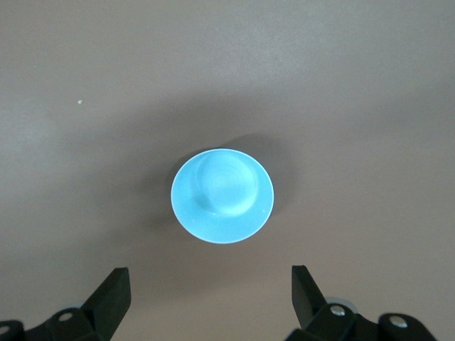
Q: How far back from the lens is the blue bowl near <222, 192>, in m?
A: ~0.373 meters
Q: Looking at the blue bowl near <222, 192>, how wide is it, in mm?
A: ~126 millimeters
